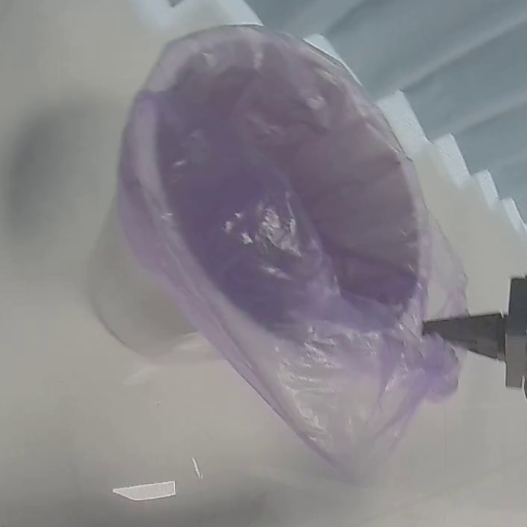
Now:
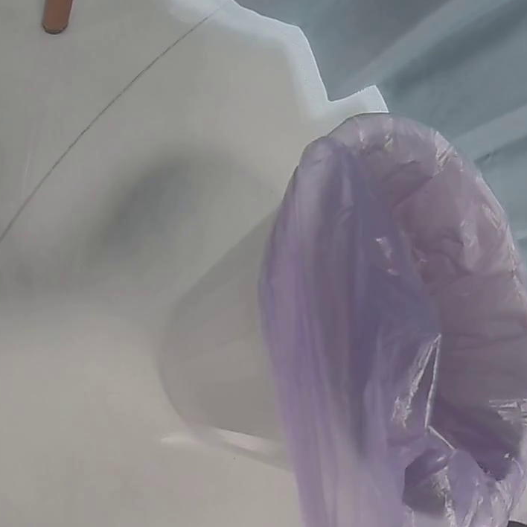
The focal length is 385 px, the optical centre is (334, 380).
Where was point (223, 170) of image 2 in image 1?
[90, 114]
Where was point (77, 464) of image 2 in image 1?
[62, 422]
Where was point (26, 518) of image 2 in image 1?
[40, 484]
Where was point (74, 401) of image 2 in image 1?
[38, 371]
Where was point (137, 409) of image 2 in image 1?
[93, 357]
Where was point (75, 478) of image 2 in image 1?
[65, 434]
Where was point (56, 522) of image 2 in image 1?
[65, 477]
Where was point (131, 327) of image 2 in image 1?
[60, 289]
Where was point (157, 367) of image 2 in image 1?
[96, 314]
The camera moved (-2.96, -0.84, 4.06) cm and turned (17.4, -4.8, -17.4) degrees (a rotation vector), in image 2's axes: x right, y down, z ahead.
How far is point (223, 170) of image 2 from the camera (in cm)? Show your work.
In image 1: (90, 114)
Lens distortion: too large to triangulate
Depth ≈ 37.8 cm
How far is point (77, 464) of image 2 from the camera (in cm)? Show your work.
In image 1: (62, 422)
Lens distortion: too large to triangulate
Depth ≈ 27.1 cm
